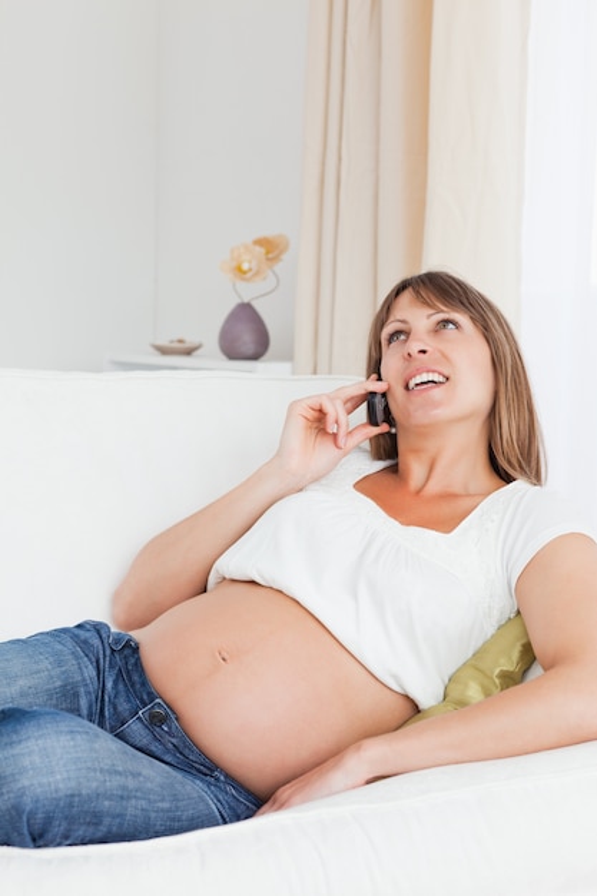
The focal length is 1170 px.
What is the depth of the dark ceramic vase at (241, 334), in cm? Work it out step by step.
Opposite edges: (244, 301), (244, 360)
Physical span ≈ 17.6 cm
Apparent span = 360 − 301 = 59 px
Distance = focal length × physical span ÷ apparent span = 1170 × 17.6 ÷ 59 = 349.0 cm
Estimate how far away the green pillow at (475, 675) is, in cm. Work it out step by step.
Opposite edges: (414, 720), (521, 615)
Physical span ≈ 17.7 cm
Apparent span = √((521 − 414)² + (720 − 615)²) = 150 px
Distance = focal length × physical span ÷ apparent span = 1170 × 17.7 ÷ 150 = 138.1 cm
